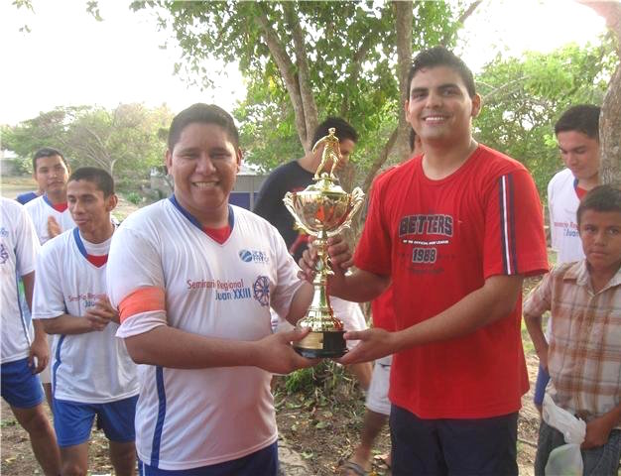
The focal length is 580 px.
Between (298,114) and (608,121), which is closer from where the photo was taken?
(608,121)

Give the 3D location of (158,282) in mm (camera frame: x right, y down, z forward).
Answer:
(-492, 143, 1860)

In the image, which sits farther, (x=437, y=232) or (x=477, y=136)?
(x=477, y=136)

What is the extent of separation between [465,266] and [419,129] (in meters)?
0.53

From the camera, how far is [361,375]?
441 cm

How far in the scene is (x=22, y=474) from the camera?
13.1ft

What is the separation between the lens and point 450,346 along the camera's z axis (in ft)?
6.86

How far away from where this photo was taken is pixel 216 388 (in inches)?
77.2

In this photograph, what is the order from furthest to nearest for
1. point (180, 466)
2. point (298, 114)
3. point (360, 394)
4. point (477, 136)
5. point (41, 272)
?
point (477, 136) > point (298, 114) > point (360, 394) > point (41, 272) > point (180, 466)

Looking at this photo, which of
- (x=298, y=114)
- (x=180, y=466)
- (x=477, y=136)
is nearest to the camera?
(x=180, y=466)

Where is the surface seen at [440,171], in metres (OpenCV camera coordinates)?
(0.49, -0.25, 2.16)

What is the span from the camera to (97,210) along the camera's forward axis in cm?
328

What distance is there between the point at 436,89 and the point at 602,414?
1.64 m

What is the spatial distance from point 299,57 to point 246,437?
4.25m

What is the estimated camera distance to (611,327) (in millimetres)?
2592

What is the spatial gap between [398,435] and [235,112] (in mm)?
13104

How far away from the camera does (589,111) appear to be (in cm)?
337

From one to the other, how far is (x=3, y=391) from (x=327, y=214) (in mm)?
2500

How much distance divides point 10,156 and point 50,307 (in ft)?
128

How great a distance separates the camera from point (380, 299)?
125 inches

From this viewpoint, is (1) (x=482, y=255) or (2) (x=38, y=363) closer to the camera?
(1) (x=482, y=255)

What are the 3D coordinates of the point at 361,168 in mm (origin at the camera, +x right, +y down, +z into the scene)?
(1280, -1753, 14438)

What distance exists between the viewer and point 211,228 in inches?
80.6
